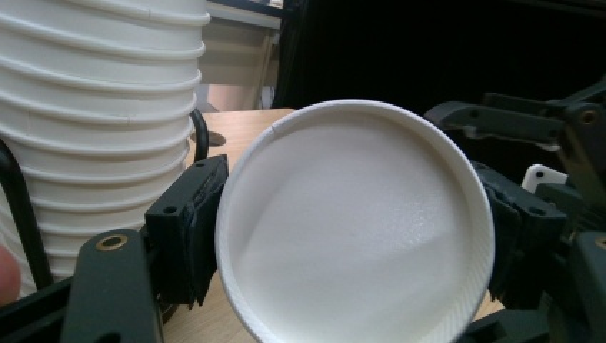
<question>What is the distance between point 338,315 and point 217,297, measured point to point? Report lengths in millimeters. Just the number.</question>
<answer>169</answer>
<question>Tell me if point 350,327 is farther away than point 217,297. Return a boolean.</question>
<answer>false</answer>
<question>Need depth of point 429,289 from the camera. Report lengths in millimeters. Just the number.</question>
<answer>81</answer>
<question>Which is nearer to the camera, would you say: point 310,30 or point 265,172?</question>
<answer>point 265,172</answer>
